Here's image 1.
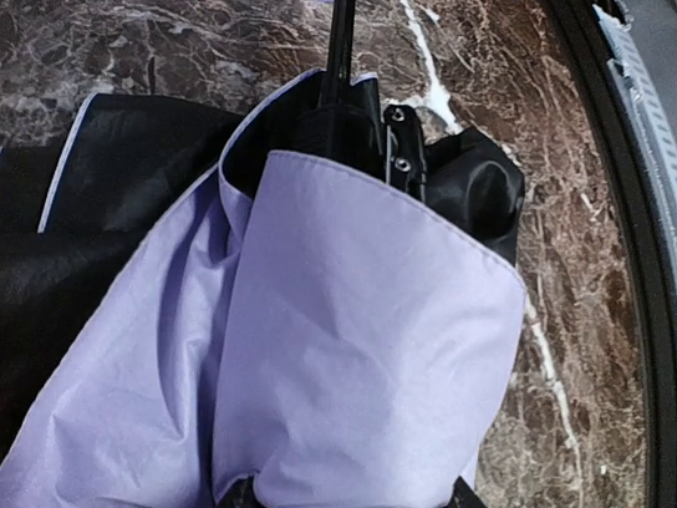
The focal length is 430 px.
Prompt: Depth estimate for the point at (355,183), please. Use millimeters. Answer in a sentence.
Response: It's 79 millimeters away.

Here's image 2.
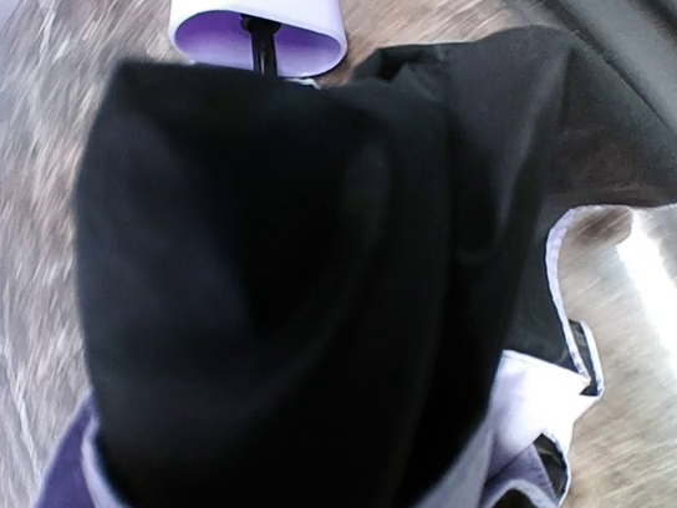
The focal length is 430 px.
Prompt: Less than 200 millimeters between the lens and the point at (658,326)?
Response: Yes.

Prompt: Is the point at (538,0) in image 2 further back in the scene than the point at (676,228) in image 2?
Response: Yes.

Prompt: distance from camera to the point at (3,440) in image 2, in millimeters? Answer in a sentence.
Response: It's roughly 231 millimeters from the lens.

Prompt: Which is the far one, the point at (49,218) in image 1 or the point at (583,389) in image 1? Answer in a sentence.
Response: The point at (583,389) in image 1 is farther.

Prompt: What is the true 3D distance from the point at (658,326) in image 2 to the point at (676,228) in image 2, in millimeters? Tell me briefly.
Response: Around 25 millimeters.

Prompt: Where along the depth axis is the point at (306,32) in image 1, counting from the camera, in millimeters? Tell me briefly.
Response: Depth: 158 millimeters.

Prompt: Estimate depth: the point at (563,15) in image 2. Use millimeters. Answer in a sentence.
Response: It's about 102 millimeters away.

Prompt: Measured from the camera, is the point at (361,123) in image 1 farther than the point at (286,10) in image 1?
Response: No.

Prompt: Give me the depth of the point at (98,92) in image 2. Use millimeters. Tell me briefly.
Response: Depth: 198 millimeters.

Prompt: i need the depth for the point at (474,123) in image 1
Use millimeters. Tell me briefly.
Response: Estimated at 176 millimeters.

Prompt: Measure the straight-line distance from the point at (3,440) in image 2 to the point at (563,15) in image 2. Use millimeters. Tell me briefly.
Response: About 405 millimeters, straight-line.

